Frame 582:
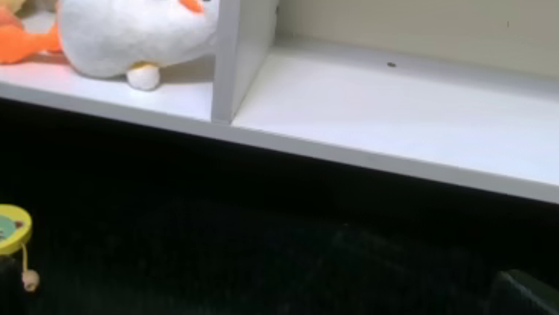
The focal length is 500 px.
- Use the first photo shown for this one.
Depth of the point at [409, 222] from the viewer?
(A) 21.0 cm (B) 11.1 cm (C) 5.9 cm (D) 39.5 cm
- (D) 39.5 cm
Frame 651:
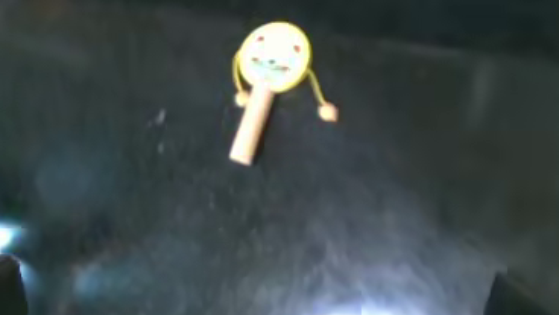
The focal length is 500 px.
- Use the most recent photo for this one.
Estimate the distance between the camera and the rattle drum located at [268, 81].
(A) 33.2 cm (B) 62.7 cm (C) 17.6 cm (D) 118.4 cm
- (A) 33.2 cm
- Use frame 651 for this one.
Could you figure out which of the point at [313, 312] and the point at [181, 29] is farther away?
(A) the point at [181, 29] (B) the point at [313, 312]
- (A) the point at [181, 29]
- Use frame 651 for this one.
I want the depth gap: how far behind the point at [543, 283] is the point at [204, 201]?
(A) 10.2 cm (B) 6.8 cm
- (B) 6.8 cm
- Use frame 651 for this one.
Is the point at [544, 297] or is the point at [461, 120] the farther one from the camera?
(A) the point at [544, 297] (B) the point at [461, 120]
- (B) the point at [461, 120]
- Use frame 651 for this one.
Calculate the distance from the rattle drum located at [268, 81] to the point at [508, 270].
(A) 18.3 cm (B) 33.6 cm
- (A) 18.3 cm
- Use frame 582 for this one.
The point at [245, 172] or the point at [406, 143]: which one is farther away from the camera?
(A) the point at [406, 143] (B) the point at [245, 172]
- (B) the point at [245, 172]
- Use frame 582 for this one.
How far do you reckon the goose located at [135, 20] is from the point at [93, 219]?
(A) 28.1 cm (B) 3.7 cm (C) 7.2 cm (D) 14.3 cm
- (D) 14.3 cm
